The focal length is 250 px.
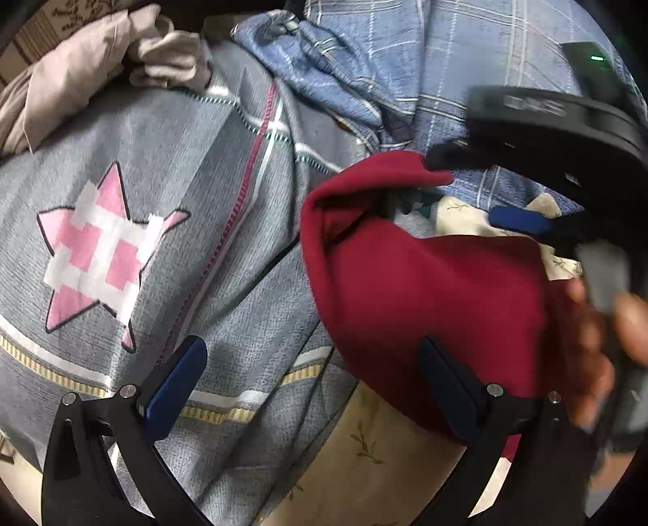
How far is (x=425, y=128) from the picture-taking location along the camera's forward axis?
218 millimetres

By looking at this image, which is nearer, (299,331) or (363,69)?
(299,331)

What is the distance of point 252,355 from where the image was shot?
11.9cm

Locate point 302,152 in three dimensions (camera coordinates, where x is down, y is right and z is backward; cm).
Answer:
(-8.5, -0.7, -17.3)

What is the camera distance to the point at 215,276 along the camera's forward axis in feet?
0.442

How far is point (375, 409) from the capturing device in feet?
0.356

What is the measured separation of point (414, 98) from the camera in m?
0.191

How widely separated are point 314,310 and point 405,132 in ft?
0.710

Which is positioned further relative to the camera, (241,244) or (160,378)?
(241,244)

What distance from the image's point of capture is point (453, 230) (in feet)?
0.631

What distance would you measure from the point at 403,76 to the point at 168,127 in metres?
0.219

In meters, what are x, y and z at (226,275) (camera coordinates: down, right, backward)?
(0.006, -0.051, -0.141)

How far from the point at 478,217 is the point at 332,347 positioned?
191 mm

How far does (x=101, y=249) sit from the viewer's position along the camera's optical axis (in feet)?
0.298

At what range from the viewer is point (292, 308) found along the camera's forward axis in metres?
0.140

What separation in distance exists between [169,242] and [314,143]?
0.138m

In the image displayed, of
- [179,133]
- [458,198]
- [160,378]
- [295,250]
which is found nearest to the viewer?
[160,378]

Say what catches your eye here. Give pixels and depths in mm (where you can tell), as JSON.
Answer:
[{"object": "small dark red sweater", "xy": [425, 283], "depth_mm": 133}, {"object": "pink star", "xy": [101, 251], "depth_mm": 91}, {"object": "beige crumpled cloth", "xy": [81, 68]}, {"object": "cream printed cloth", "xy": [364, 457], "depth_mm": 91}]
